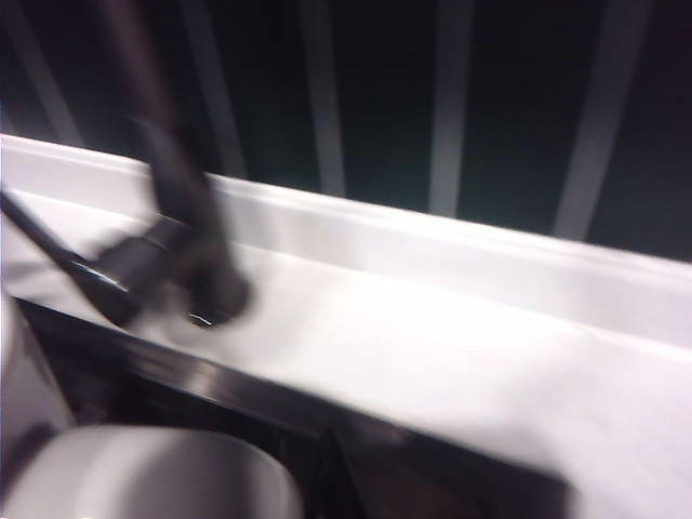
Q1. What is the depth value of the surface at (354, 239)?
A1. Approx. 13.9 inches.

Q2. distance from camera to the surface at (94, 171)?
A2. Approx. 15.7 inches.

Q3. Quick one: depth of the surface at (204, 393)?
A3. Approx. 11.5 inches.

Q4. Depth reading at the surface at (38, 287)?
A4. Approx. 14.5 inches.

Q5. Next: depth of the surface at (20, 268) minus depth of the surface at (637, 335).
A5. Approx. 2.7 inches.

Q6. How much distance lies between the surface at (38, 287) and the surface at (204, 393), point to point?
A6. Approx. 6.9 inches.

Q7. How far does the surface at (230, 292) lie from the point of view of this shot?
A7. Approx. 13.0 inches.

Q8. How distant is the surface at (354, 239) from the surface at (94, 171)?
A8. Approx. 8.8 inches.

